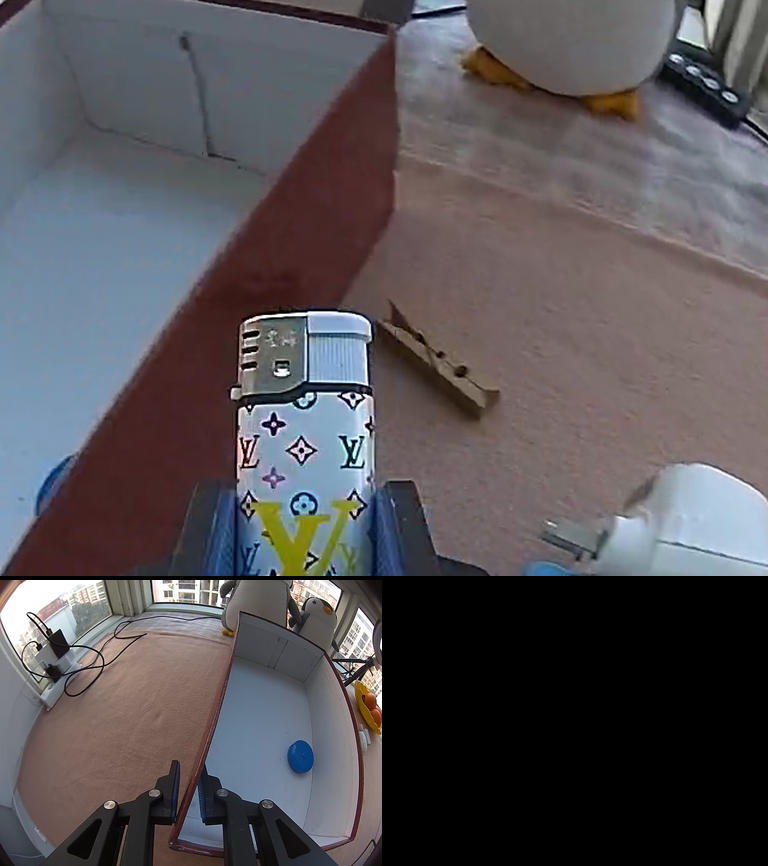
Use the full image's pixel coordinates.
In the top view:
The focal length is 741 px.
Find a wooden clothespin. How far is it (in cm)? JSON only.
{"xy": [438, 369], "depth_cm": 28.3}
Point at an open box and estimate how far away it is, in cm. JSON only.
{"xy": [300, 153], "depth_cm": 22.7}
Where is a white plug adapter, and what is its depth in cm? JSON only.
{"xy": [677, 555], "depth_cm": 18.9}
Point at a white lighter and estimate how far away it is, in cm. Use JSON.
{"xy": [303, 500], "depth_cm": 11.4}
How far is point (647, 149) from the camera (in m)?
0.366
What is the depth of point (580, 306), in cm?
30.8
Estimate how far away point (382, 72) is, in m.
0.270
